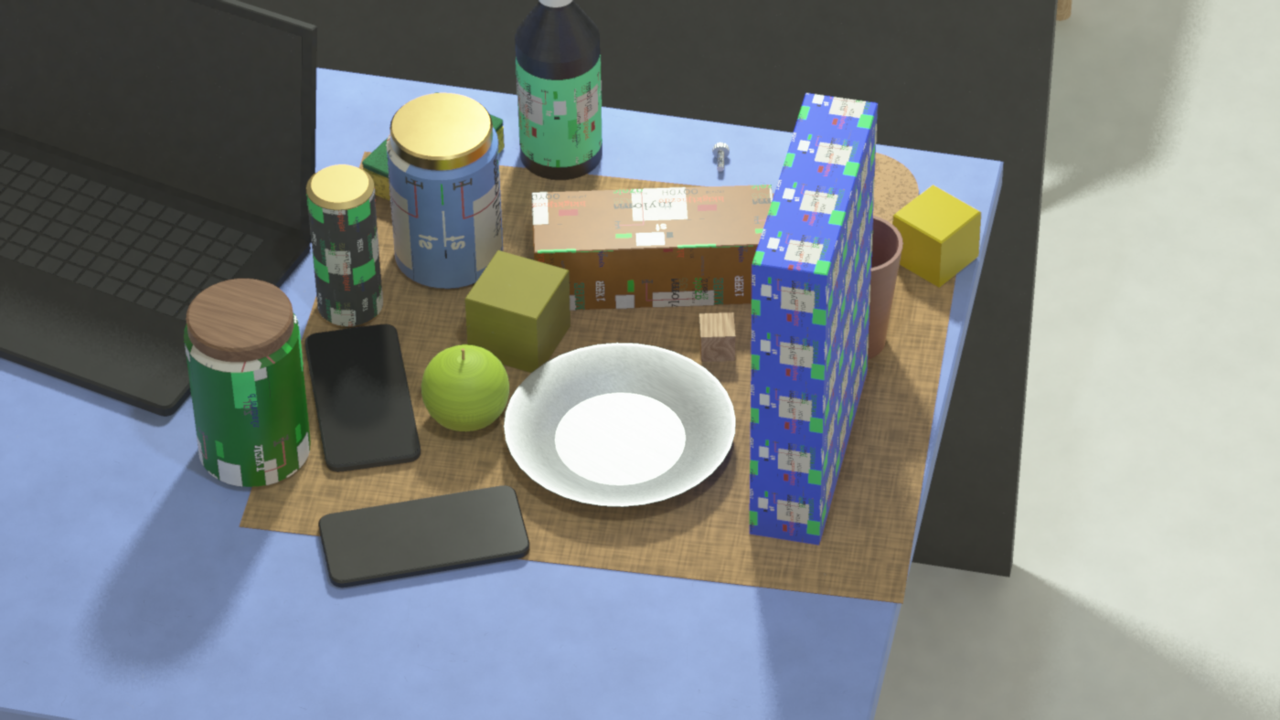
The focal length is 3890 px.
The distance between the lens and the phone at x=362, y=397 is 3.06 metres.
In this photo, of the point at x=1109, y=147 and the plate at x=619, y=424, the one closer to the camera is the plate at x=619, y=424.
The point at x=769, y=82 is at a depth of 3.58 metres.
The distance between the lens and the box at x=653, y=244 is 3.10 metres.
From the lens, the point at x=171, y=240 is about 3.18 metres away.
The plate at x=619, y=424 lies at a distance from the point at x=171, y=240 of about 0.42 metres.
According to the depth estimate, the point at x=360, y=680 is 2.85 metres from the camera.
